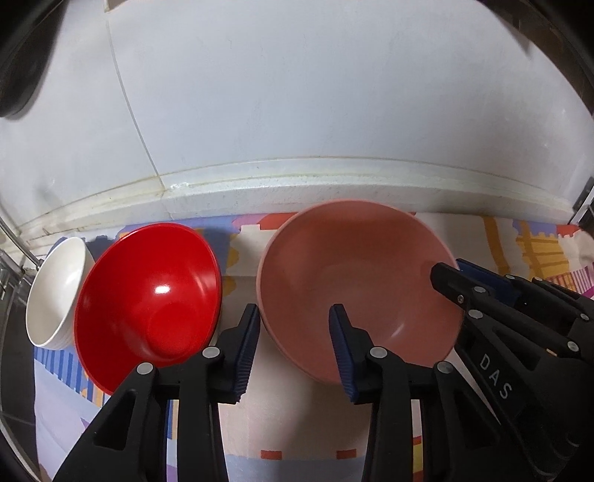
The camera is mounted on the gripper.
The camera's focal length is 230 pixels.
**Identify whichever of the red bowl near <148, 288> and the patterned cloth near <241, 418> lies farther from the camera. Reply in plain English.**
The red bowl is further.

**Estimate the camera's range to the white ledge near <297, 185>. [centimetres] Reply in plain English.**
It's 19.4 cm away.

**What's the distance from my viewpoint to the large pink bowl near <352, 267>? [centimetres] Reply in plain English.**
Its depth is about 17.1 cm.

